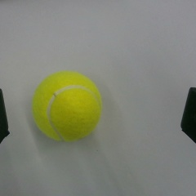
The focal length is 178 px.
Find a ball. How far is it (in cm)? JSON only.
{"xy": [67, 105], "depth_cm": 14.1}
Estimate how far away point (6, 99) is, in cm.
20.6
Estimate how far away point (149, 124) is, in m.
0.204
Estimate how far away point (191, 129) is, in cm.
8.5
